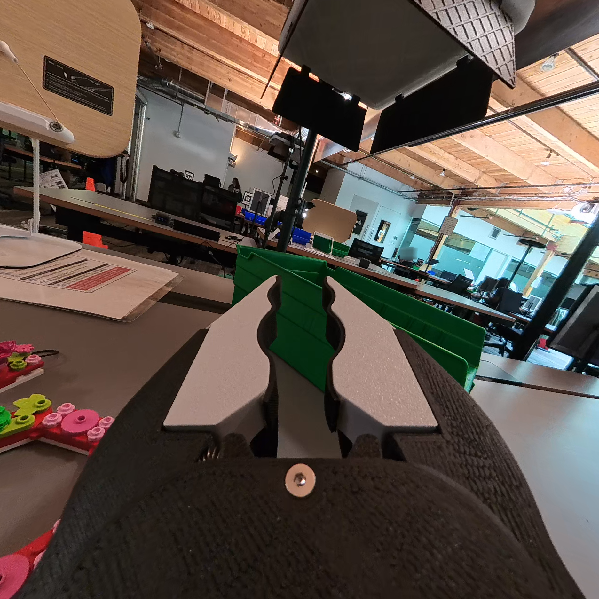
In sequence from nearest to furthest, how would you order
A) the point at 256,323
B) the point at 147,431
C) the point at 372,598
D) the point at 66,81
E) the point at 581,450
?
the point at 372,598
the point at 147,431
the point at 256,323
the point at 66,81
the point at 581,450

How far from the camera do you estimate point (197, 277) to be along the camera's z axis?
1.600 feet

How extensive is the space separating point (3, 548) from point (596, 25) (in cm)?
263.2

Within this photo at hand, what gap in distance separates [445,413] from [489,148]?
6.457 meters

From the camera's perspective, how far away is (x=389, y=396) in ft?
0.230

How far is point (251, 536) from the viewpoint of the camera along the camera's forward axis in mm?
43

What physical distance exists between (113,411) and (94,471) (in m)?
0.149

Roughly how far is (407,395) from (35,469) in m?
0.183

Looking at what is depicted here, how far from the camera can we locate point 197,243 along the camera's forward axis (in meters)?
1.583

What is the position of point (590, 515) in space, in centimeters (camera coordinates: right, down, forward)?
(26.4, 19.6, 22.9)

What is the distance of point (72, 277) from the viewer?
0.329m

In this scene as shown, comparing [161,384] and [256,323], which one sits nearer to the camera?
[161,384]

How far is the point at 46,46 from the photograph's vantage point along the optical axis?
12.82 inches

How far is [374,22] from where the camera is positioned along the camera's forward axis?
0.297 metres

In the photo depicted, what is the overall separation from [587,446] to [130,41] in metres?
0.926

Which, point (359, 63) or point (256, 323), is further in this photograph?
point (359, 63)

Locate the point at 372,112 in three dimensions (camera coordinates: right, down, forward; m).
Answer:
(1.104, -2.818, 3.903)

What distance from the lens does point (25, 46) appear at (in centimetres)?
31.5

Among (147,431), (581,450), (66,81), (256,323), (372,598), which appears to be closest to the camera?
(372,598)

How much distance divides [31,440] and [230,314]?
143 millimetres

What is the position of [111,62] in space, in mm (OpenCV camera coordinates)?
(-261, -329, 364)

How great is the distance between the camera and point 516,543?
1.72 inches
